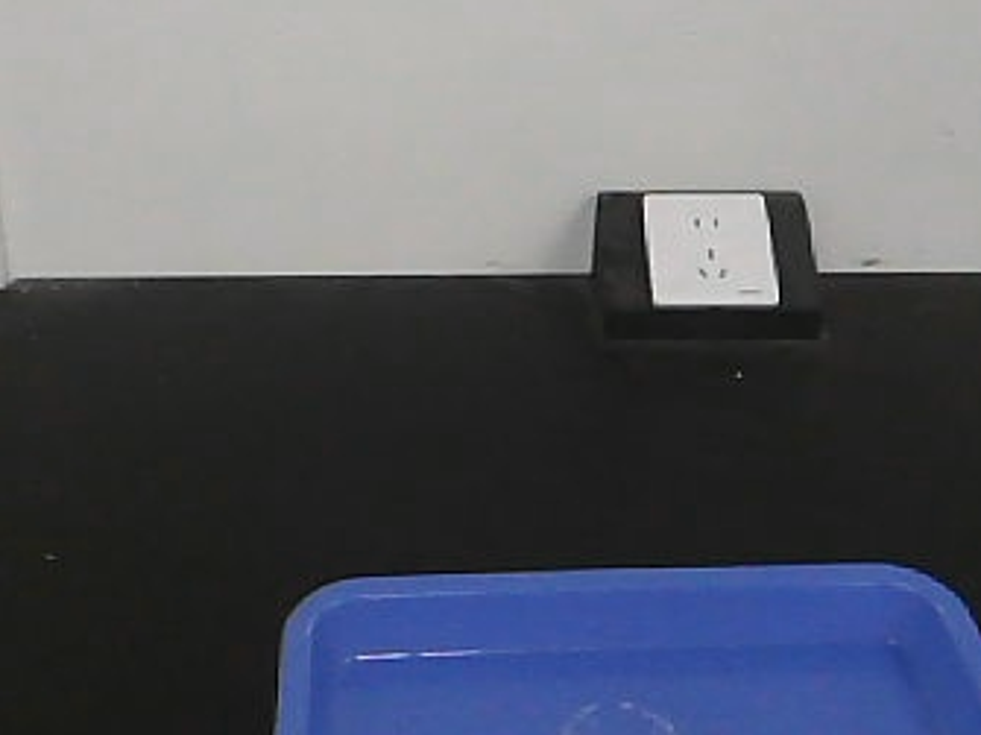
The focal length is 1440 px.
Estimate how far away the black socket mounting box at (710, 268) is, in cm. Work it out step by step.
Edges: (710, 191), (710, 344)
Physical span ≈ 11.0 cm
Apparent span = 344 - 191 = 153 px
Distance = focal length × physical span / apparent span = 1440 × 11.0 / 153 = 103.5 cm
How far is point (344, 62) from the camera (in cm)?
98.4
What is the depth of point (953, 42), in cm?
98.5
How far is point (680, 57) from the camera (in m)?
0.984
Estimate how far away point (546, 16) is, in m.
0.972
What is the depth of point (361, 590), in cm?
71.5
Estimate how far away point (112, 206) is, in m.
1.019
